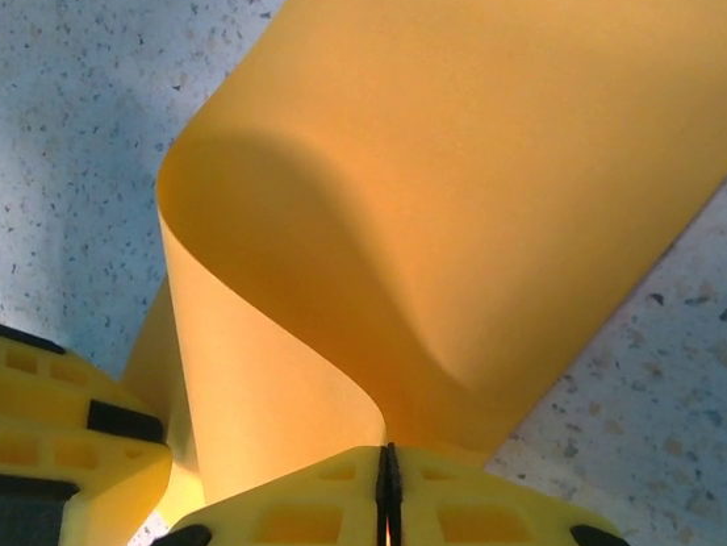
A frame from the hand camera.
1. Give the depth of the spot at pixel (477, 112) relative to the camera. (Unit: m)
0.094 m
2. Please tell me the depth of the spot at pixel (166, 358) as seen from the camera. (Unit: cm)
15.0 cm
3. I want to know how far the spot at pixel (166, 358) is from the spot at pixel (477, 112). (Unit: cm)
11.0 cm
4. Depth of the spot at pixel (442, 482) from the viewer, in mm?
73 mm
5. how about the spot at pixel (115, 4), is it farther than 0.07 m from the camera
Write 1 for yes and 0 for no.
1
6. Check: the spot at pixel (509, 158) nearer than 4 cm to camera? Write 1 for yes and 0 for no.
0
